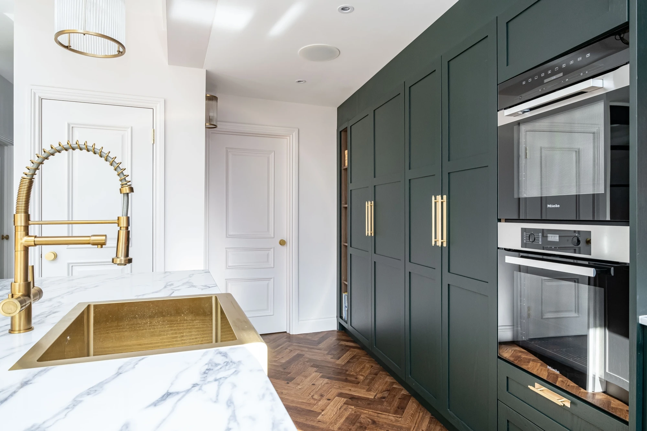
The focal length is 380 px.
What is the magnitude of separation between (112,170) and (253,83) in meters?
1.37

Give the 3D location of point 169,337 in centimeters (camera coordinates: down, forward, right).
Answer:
(42, 129, -52)

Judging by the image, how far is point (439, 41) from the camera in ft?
7.20

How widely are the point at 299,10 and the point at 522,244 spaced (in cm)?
171

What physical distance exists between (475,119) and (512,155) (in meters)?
0.32

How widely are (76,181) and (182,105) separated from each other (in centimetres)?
91

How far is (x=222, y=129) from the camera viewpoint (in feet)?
11.8

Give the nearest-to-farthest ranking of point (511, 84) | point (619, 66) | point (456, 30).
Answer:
point (619, 66) → point (511, 84) → point (456, 30)

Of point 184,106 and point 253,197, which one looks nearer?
point 184,106

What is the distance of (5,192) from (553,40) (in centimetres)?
445

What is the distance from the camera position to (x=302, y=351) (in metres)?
3.38

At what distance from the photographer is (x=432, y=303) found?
2.26 metres

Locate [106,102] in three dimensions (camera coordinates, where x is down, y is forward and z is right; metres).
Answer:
(-0.79, 2.68, -1.52)

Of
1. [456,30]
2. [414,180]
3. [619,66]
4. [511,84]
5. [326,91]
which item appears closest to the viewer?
[619,66]

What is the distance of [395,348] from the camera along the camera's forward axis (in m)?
2.72

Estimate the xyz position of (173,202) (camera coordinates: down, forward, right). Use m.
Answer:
(-0.10, 2.83, -1.12)

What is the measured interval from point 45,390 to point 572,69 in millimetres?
1763

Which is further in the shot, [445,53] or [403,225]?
[403,225]

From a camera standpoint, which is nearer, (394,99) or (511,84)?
(511,84)

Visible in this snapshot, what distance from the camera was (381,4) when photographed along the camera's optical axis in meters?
2.08

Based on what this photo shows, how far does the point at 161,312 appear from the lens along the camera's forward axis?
1.32 metres

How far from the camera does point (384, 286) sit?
2.90 metres

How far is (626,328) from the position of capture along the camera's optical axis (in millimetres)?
1201
